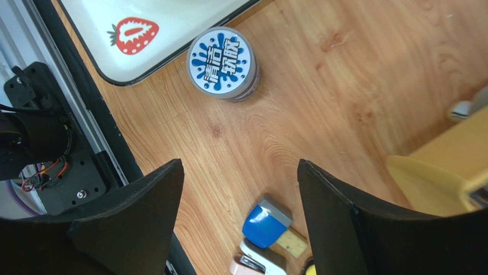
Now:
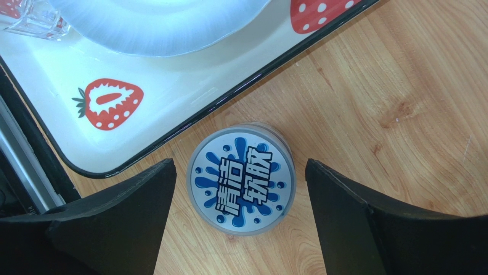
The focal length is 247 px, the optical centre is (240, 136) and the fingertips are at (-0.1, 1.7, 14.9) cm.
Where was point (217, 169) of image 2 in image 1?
[205, 54]
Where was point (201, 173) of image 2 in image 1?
[195, 56]
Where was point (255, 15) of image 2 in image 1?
out of view
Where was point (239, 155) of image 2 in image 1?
[219, 44]
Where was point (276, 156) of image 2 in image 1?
[242, 44]
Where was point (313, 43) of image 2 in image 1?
out of view
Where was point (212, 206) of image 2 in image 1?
[202, 78]
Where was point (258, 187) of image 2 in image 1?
[230, 64]
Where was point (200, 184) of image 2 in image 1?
[195, 63]
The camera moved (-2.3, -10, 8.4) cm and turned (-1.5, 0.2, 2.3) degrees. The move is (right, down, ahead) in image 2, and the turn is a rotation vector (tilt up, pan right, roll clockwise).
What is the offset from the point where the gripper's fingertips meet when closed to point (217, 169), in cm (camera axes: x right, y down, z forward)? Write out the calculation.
Same point in image 1: (205, 54)
Lens distortion: small
Corrected for the turn = (205, 54) rotated by (1.5, -0.2, -2.3) degrees = (200, 48)
Shift in y = 48 - 169 = -121 px
Pixels from centre = 48 - 136 = -88 px
Depth = (focal length * move down - pixels from centre * move ahead) / shift = (247 * (-10) - (-88) * 8.4) / (-121) = (-2470 - (-739.2)) / (-121) = -1730.8 / (-121) = 14.3 cm
Right of the camera = (x - centre x) * depth / focal length = (217 - 240) * 14.3 / 247 = -1.3 cm
Down from the camera = (y - centre y) * depth / focal length = (169 - 136) * 14.3 / 247 = 1.9 cm
Offset = (right, down, depth) - fingertips = (-1.3, 1.9, 14.3) - (-0.1, 1.7, 14.9) = (-1.2, 0.2, -0.6) cm
Would closing now pinch that exact spot? yes
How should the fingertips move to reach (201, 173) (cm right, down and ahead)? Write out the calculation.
Same point in image 1: (195, 56)
Lens distortion: small
Corrected for the turn = (195, 56) rotated by (1.5, -0.2, -2.3) degrees = (190, 51)
Shift in y = 51 - 173 = -122 px
Pixels from centre = 51 - 136 = -85 px
Depth = (focal length * move down - pixels from centre * move ahead) / shift = (247 * (-10) - (-85) * 8.4) / (-122) = (-2470 - (-714)) / (-122) = -1756 / (-122) = 14.4 cm
Right of the camera = (x - centre x) * depth / focal length = (201 - 240) * 14.4 / 247 = -2.3 cm
Down from the camera = (y - centre y) * depth / focal length = (173 - 136) * 14.4 / 247 = 2.2 cm
Offset = (right, down, depth) - fingertips = (-2.3, 2.2, 14.4) - (-0.1, 1.7, 14.9) = (-2.2, 0.5, -0.5) cm
Would closing now pinch that exact spot? maybe
